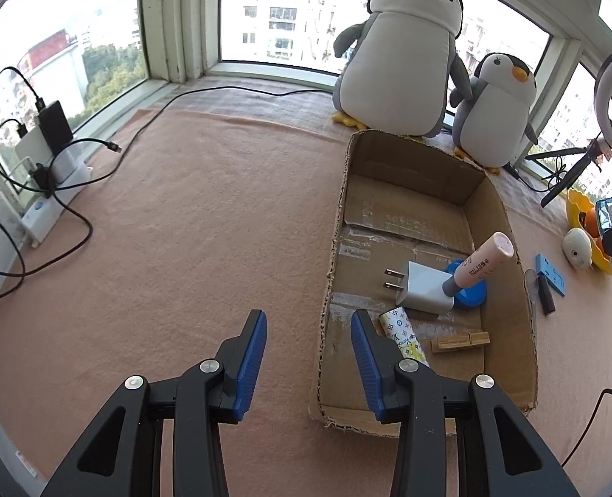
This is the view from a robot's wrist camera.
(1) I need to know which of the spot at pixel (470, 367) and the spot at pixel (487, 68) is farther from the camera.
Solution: the spot at pixel (487, 68)
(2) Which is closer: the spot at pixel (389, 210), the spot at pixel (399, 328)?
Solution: the spot at pixel (399, 328)
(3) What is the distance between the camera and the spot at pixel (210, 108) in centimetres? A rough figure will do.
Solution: approximately 36 cm
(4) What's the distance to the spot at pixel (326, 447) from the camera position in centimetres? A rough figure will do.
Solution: approximately 14 cm
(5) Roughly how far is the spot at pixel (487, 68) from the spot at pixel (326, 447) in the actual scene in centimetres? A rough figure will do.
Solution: approximately 50 cm
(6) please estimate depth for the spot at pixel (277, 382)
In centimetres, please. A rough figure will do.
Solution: approximately 17 cm
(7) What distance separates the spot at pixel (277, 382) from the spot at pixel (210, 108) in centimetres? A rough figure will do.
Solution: approximately 40 cm
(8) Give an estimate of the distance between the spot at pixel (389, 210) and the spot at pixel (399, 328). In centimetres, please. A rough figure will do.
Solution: approximately 13 cm
